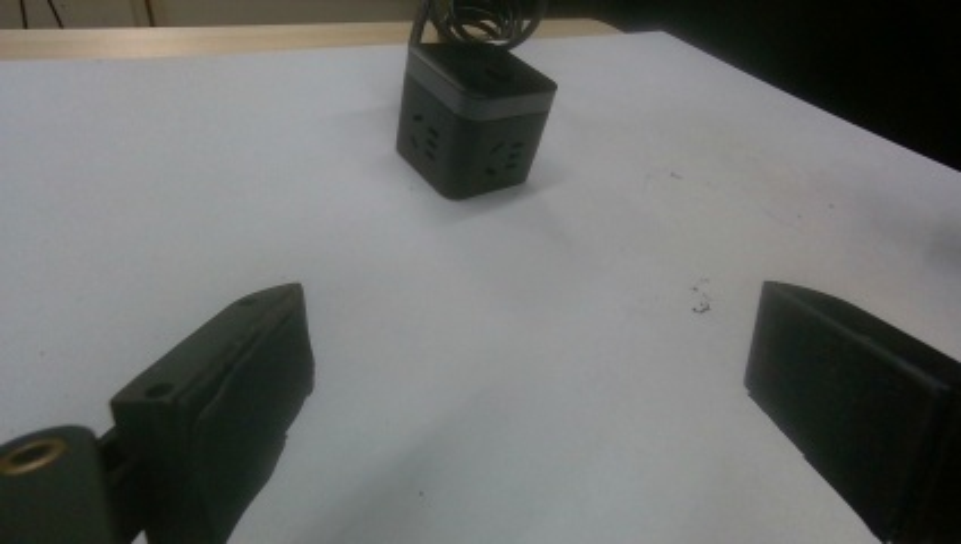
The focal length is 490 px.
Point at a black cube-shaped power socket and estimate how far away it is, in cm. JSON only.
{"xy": [474, 105], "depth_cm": 21.8}
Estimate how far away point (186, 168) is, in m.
0.22
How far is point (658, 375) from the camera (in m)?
0.20
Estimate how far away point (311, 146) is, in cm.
26.0
